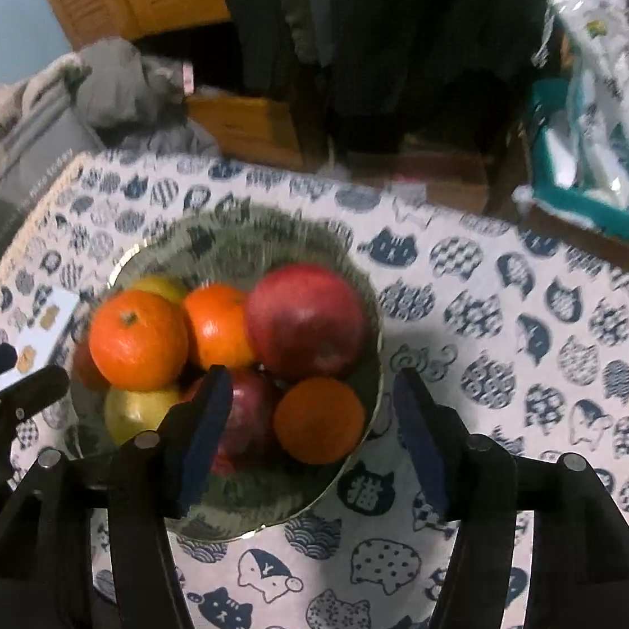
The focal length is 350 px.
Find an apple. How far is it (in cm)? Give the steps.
Pixel: (305, 318)
Endpoints: (246, 326), (365, 315)
Apparent span = √((365 - 246)² + (326 - 315)²) = 120 px
Actual span ≈ 6.7 cm
Distance = focal length · actual span / apparent span = 350 · 6.7 / 120 = 19.5 cm
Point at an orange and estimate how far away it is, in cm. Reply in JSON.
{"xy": [320, 417], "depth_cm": 15.9}
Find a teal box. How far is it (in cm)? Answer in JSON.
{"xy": [548, 93], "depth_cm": 37.2}
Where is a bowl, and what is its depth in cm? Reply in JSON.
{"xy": [230, 245], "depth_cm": 30.8}
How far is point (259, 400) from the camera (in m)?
0.186
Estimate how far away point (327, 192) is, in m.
0.303
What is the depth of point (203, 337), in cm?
20.9
